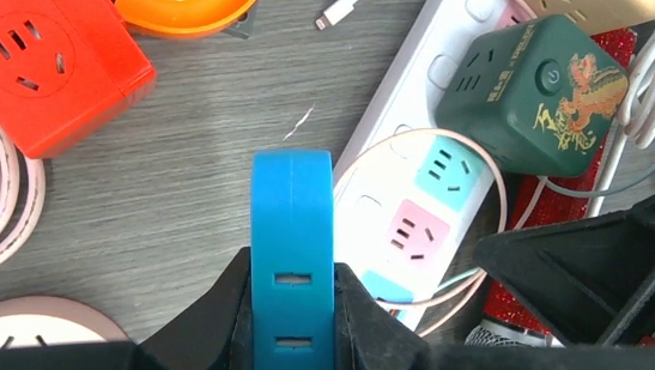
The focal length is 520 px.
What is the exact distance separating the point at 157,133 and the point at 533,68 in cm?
17.8

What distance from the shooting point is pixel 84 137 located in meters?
0.246

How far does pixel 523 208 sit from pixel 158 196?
20.8cm

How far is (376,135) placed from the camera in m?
0.266

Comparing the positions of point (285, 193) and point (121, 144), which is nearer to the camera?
point (285, 193)

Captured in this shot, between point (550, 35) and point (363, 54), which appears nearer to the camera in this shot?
point (550, 35)

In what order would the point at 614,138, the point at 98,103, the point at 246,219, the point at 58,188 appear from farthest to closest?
the point at 614,138
the point at 246,219
the point at 58,188
the point at 98,103

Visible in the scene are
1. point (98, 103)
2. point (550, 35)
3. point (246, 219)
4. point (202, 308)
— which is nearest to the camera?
point (202, 308)

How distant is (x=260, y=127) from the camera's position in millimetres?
276

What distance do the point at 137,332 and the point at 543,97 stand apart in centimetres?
22.5

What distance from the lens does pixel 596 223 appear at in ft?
0.732

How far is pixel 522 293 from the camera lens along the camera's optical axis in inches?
9.55

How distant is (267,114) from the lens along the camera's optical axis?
0.909 ft

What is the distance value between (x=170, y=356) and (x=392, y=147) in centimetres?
20.8

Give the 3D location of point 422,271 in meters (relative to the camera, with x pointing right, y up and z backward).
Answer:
(0.051, -0.047, -0.280)

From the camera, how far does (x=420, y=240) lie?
0.278 meters

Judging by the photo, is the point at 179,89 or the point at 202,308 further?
the point at 179,89

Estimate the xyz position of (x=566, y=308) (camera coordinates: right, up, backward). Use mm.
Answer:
(105, -54, -227)

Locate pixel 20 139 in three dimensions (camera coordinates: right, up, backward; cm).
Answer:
(-11.3, 1.7, -18.7)

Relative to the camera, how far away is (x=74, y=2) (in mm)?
190

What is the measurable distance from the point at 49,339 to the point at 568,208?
0.920ft

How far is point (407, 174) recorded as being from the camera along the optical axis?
0.894ft

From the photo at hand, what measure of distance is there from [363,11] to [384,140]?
0.079 m
